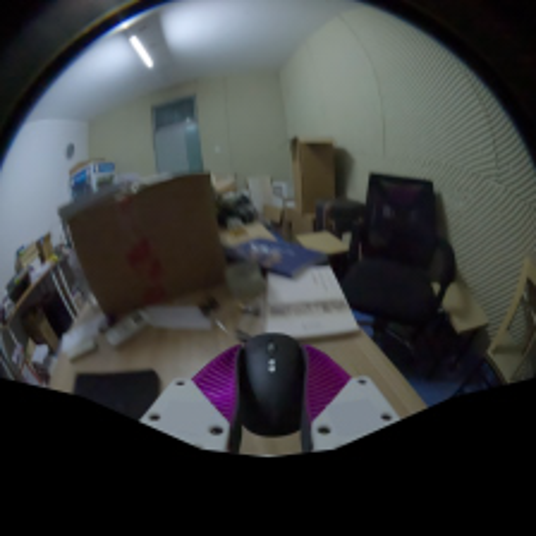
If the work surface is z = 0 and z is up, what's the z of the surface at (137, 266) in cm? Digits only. 12.0
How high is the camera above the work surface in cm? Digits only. 29.3
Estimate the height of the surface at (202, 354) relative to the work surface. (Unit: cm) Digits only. 0.0
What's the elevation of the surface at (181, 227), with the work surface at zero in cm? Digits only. 18.5
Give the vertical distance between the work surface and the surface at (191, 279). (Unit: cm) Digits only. 4.1
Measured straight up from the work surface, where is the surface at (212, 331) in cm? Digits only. 0.0
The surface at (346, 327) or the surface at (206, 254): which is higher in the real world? surface at (206, 254)
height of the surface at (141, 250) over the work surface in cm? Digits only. 15.9
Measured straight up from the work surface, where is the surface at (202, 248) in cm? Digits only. 11.8
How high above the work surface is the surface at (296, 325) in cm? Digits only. 1.9
